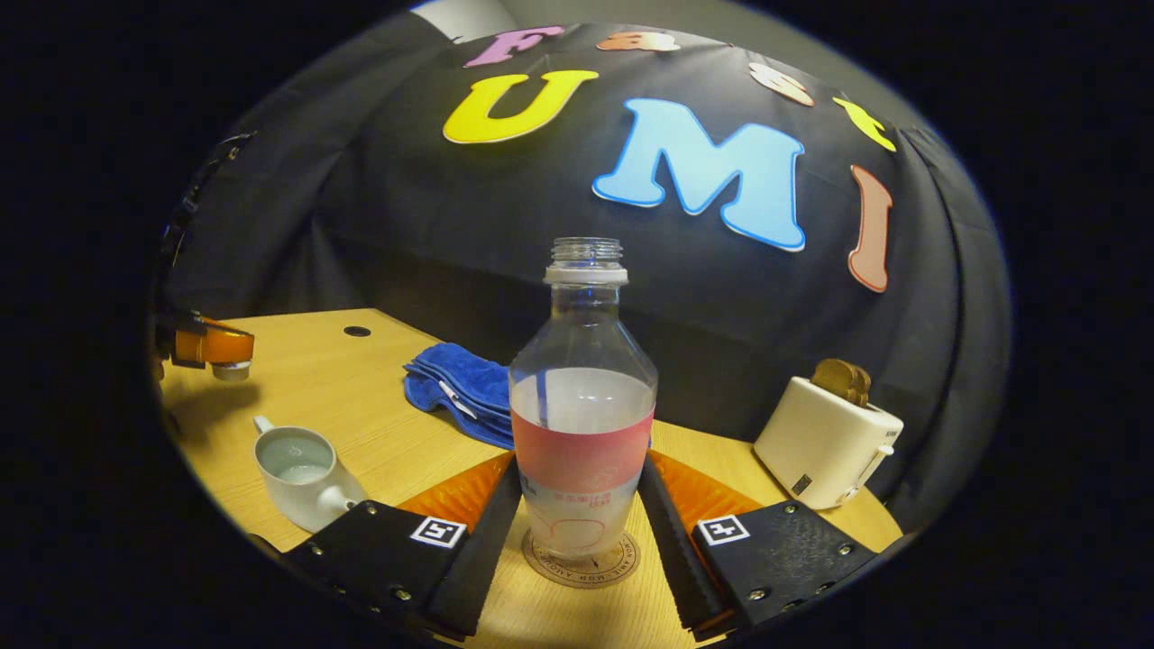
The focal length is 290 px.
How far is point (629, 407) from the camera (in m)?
0.092
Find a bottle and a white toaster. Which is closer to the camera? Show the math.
Bottle: pixel (582, 372), depth ≈ 9.1 cm
White toaster: pixel (799, 453), depth ≈ 26.6 cm
Comparison: 9.1 < 26.6
Closer to the camera: bottle
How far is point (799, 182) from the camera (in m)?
0.342
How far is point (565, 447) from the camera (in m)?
0.089
